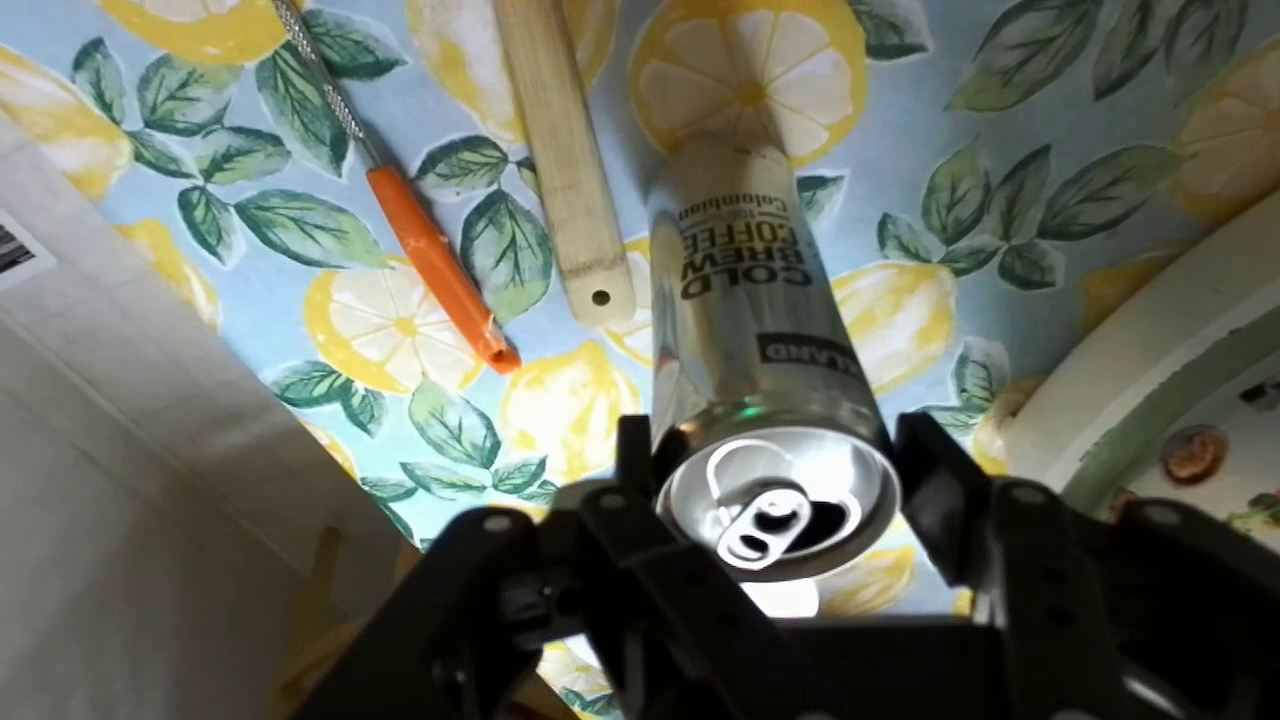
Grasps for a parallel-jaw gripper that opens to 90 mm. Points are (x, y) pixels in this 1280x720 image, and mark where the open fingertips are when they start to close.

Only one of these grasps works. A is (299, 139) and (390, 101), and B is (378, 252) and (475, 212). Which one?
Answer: B

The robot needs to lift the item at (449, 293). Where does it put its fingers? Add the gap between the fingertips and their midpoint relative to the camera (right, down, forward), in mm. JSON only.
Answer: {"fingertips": [[380, 243], [468, 213]], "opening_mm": 39, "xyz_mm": [-86, -53, 286]}

